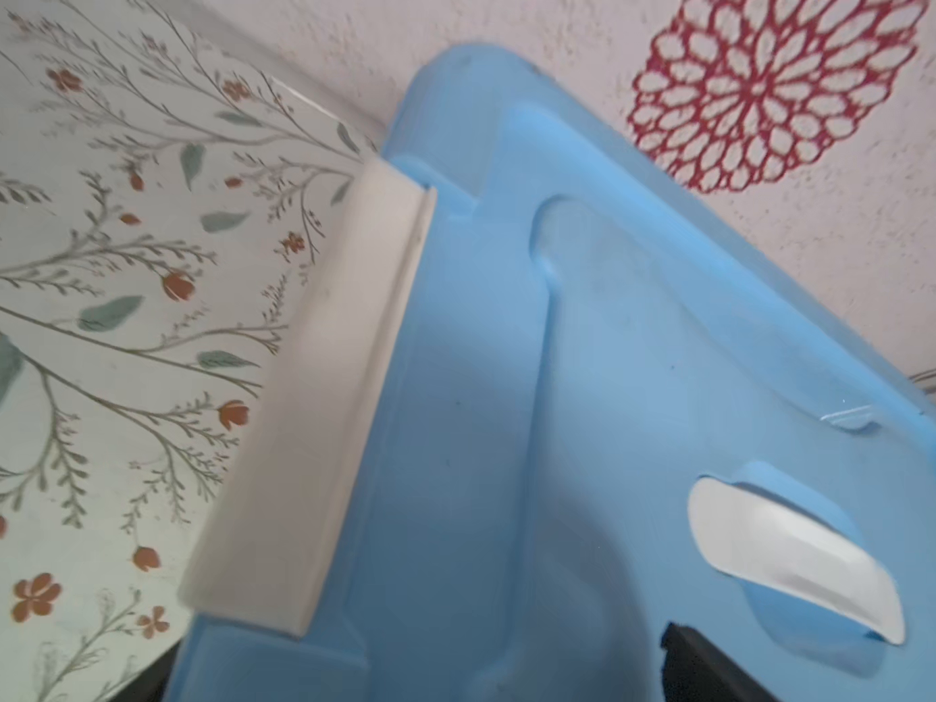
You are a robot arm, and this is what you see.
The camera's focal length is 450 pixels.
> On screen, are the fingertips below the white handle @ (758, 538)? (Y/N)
Y
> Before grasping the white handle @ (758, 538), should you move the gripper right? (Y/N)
Y
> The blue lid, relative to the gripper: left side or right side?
right
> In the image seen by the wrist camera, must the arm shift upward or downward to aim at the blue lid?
up
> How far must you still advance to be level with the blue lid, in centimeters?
5.7
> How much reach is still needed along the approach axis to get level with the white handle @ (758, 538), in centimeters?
4.1
